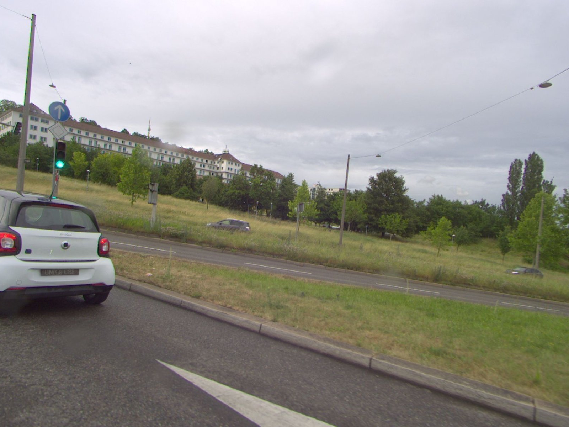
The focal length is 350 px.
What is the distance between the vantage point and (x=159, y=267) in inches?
365

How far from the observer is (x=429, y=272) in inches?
806

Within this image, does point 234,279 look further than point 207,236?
No

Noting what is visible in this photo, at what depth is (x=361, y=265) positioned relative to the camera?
2009 cm

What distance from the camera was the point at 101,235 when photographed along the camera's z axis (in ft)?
16.5

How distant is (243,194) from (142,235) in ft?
197

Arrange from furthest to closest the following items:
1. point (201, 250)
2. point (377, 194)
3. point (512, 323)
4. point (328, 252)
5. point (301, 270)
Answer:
point (377, 194), point (328, 252), point (201, 250), point (301, 270), point (512, 323)

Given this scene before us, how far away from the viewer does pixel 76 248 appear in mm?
4621

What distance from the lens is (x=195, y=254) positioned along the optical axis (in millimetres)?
15544

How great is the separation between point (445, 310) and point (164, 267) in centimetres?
745

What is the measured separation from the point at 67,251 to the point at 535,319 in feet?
37.2

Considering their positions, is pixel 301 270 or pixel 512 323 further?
pixel 301 270

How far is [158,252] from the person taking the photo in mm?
14511

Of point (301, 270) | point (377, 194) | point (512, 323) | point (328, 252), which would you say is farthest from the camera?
point (377, 194)

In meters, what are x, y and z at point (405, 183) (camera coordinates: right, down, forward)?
(26.48, -6.41, 77.57)

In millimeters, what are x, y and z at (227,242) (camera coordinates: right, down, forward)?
(-3283, 1579, 20018)

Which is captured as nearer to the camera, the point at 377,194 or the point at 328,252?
the point at 328,252

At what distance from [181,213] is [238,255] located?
3100 cm

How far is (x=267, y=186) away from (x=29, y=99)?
56.6 m

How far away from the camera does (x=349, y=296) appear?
9006 millimetres

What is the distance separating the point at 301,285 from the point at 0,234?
23.3ft

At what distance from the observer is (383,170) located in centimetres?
7740

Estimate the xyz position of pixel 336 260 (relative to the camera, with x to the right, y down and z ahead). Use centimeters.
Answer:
(296, 259, 2001)
